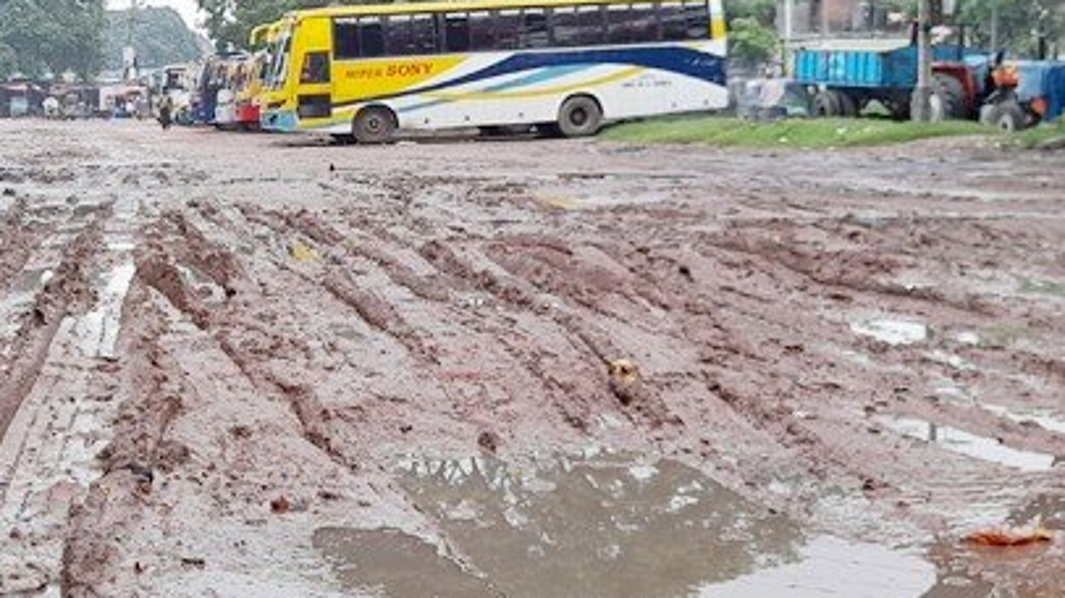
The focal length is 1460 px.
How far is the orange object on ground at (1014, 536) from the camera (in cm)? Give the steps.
Edges: (964, 537), (1053, 537)
Actual size: about 24.0 cm
Size in the image = 1053 - 964 = 89 px
Depth = focal length * actual size / size in the image = 1460 * 24.0 / 89 = 393.7 cm
